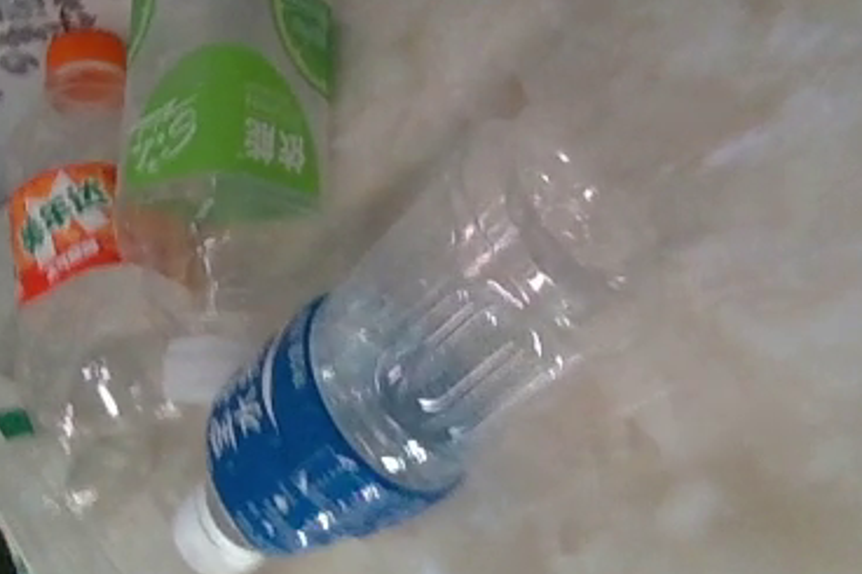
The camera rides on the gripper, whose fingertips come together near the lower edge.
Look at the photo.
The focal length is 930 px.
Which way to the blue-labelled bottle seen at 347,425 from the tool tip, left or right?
left
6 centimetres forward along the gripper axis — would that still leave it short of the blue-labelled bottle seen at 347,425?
yes
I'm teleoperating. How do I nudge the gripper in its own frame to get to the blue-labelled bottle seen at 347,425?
left: 2.8 centimetres; down: 6.7 centimetres; forward: 10.9 centimetres
